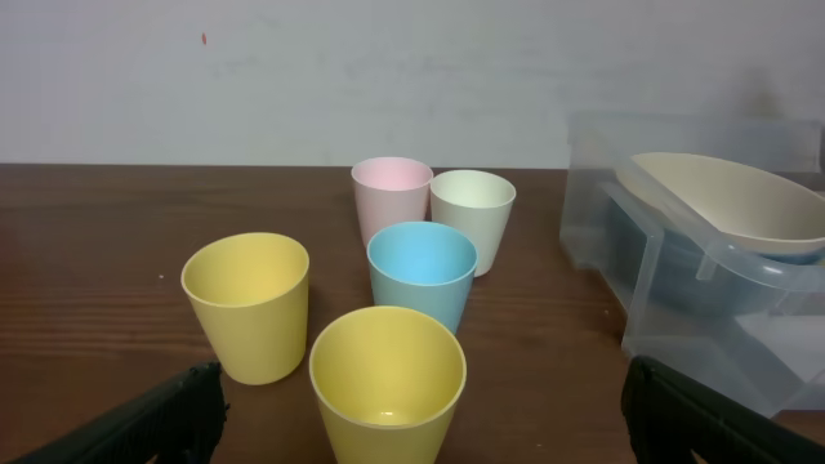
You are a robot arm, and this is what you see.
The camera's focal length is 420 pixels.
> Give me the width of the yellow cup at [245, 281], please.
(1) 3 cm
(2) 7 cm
(2) 7 cm
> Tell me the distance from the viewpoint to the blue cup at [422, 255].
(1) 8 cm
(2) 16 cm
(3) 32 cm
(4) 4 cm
(3) 32 cm
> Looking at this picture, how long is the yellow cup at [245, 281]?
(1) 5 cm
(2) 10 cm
(2) 10 cm
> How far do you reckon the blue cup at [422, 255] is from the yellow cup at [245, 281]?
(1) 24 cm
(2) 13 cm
(2) 13 cm
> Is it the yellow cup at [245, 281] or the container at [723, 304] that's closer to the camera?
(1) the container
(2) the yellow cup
(1) the container
